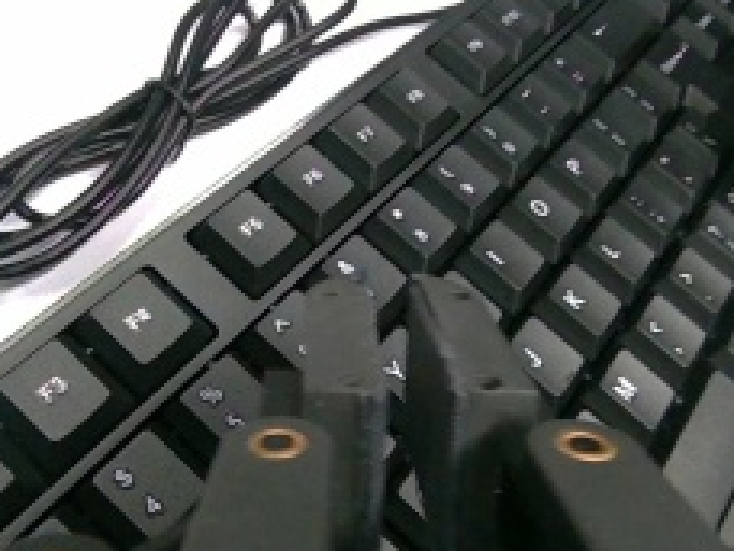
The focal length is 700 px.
Need depth of point x=8, y=172 from the camera. Give it in metres. Tell me briefly.
=> I'd say 0.150 meters.
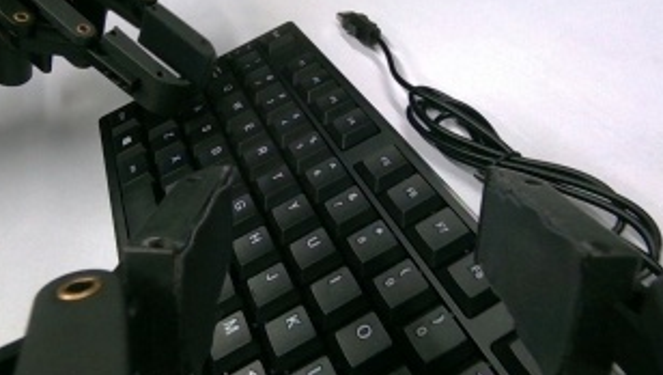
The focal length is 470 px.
Need depth of point x=252, y=298 from the camera. Give it in metres. Tell me briefly.
=> I'd say 0.163 meters.
